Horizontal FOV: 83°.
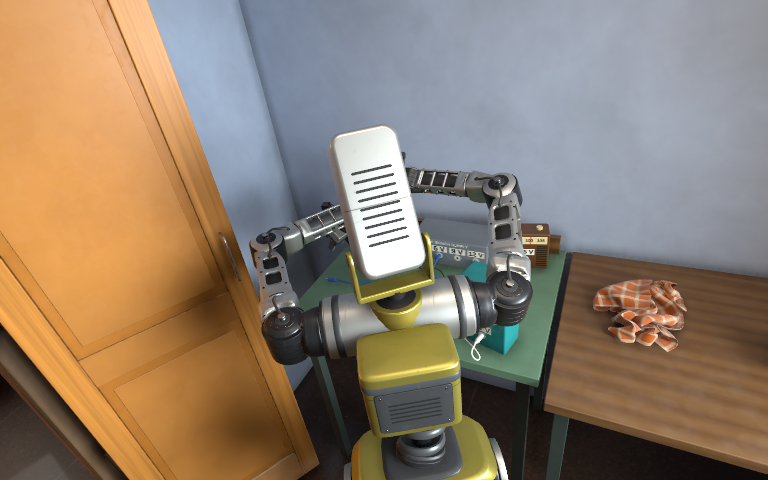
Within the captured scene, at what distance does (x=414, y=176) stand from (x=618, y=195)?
617 millimetres

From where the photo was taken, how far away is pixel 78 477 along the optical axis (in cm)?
186.7

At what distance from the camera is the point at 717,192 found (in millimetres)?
1173

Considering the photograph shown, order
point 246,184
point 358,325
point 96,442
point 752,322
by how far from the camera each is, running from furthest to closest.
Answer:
point 246,184
point 96,442
point 752,322
point 358,325

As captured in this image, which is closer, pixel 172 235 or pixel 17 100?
pixel 17 100

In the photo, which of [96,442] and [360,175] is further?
[96,442]

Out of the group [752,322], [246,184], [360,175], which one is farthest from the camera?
[246,184]

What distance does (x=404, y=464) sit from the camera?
2.870ft

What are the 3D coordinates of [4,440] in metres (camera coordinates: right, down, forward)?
(-1.819, 0.961, 2.081)

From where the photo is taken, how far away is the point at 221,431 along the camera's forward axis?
141.3cm

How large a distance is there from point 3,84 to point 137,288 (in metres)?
0.503

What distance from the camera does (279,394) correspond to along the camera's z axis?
4.898ft

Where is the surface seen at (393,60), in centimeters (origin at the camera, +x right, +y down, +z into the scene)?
(3.0, -56.3, 136.2)

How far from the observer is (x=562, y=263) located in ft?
4.584

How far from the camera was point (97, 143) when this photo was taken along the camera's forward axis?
3.013ft

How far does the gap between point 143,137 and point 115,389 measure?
67.7 centimetres

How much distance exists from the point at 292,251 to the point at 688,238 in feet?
3.736

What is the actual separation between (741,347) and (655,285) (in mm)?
230

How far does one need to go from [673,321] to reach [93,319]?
4.712 feet

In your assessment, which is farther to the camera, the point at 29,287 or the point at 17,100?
the point at 29,287

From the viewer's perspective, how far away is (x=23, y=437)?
2.081 meters

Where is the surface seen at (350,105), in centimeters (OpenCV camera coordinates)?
(-11.7, -47.0, 151.6)

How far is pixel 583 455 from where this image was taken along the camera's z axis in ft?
5.479
